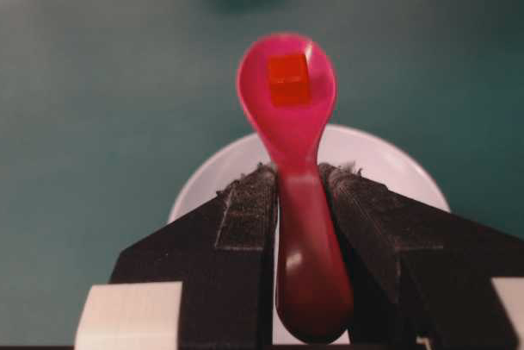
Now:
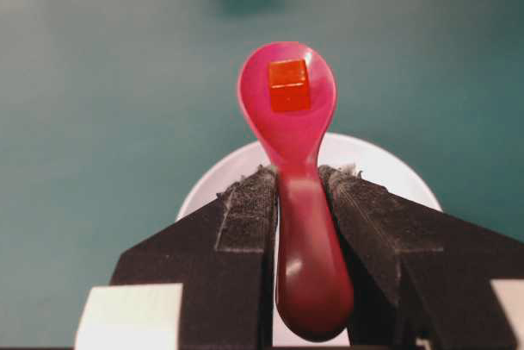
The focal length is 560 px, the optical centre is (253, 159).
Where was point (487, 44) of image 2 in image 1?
[487, 41]
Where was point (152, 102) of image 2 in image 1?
[147, 98]
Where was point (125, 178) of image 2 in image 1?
[119, 175]
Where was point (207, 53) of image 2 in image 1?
[204, 50]
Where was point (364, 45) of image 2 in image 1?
[363, 42]
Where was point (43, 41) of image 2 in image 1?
[36, 38]
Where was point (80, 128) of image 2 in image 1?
[73, 124]
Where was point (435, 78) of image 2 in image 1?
[435, 75]
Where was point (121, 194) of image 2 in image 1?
[115, 190]
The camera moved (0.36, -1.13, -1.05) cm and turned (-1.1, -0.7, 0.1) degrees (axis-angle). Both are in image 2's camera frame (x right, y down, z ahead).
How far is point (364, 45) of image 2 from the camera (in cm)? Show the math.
Same point in image 1: (363, 42)
Lens distortion: small
With the camera's turn undone = (363, 42) rotated by (1.1, 0.7, -0.1) degrees = (370, 30)
Shift in y = 30 − 45 = -15 px
Pixels from centre = 30 − 159 = -129 px
Depth = (focal length × move down − pixels from centre × move ahead) ÷ shift = (560 × (-1.13) − (-129) × (-1.05)) ÷ (-15) = (-632.8 − 135.45) ÷ (-15) = -768.25 ÷ (-15) = 51.2 cm
